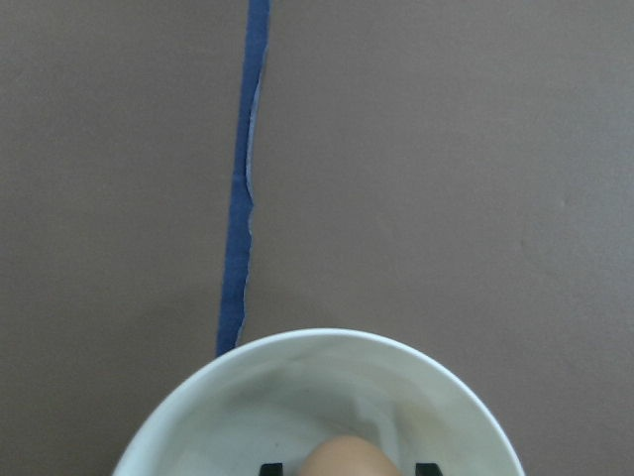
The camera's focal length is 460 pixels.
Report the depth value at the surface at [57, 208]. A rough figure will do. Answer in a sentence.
From the lens, the surface at [57, 208] is about 18 cm away.
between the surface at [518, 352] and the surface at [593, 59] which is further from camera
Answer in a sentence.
Of the surface at [518, 352] and the surface at [593, 59], the more distant from the viewpoint is the surface at [593, 59].
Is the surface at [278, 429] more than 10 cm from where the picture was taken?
yes
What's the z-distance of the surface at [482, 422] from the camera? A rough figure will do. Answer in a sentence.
The distance between the lens and the surface at [482, 422] is 15 cm.
